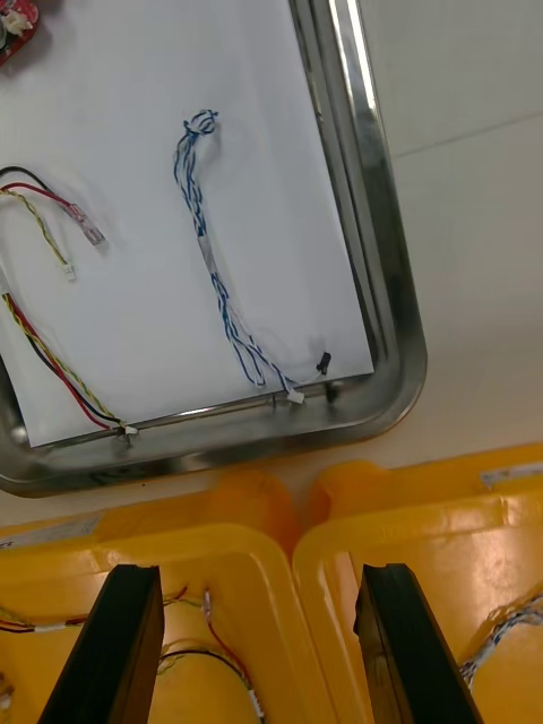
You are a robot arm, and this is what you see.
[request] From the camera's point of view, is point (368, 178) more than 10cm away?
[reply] yes
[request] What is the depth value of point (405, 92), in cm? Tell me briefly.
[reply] The distance between the lens and point (405, 92) is 20.5cm.
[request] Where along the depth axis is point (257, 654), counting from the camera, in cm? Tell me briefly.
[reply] The camera is separated from point (257, 654) by 29.6cm.
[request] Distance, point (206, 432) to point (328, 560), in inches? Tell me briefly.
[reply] The straight-line distance between point (206, 432) and point (328, 560) is 3.6in.
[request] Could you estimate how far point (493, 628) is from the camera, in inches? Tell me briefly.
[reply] Relative to the camera, point (493, 628) sits at a depth of 10.5in.
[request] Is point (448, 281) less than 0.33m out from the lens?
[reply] yes
